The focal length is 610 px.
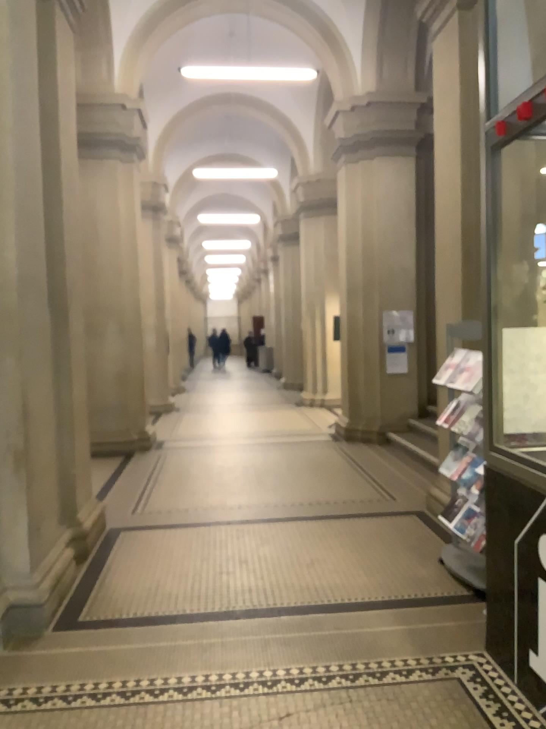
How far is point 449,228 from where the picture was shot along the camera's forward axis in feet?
15.7

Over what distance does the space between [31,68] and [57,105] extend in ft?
1.65

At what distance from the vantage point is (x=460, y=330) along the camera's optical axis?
416cm

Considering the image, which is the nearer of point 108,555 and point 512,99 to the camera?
point 512,99

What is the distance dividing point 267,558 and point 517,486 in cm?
203

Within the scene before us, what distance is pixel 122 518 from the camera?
16.4ft

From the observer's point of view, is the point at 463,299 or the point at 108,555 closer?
the point at 108,555

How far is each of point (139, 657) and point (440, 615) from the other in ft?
5.23

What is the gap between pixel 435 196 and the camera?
4.93 m

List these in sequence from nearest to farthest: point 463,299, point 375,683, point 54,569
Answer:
point 375,683, point 54,569, point 463,299

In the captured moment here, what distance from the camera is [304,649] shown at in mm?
3010

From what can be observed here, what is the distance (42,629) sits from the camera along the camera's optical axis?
127 inches

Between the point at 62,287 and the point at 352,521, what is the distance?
2819 millimetres

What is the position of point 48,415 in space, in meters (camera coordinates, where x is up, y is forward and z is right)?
(-0.35, 3.67, -1.34)

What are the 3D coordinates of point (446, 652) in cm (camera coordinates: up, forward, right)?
(-142, 295, 84)

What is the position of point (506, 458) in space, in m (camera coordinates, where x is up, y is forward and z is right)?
(-0.46, 2.76, 1.05)

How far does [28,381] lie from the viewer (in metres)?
3.39

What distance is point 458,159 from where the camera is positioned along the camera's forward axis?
15.3 feet

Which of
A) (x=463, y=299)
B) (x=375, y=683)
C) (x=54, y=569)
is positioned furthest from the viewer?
(x=463, y=299)

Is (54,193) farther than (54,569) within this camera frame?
Yes

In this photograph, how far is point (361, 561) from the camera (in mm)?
4082

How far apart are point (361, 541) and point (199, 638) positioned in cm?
165

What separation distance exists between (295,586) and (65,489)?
5.90ft
